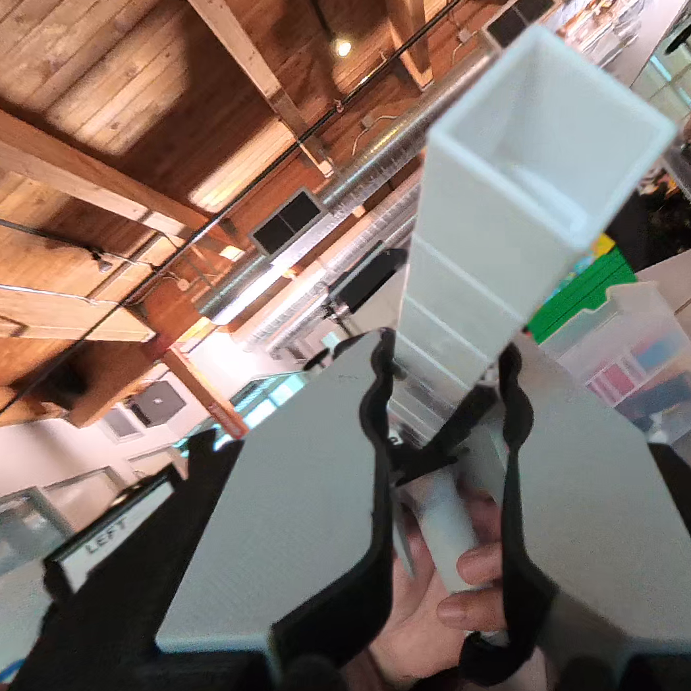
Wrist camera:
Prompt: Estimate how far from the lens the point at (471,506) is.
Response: About 26.4cm.

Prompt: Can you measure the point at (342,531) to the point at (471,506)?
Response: I'd say 20.8cm.

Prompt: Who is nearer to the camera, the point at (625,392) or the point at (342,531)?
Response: The point at (342,531), it seems.

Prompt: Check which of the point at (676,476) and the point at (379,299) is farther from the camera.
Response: The point at (379,299) is more distant.

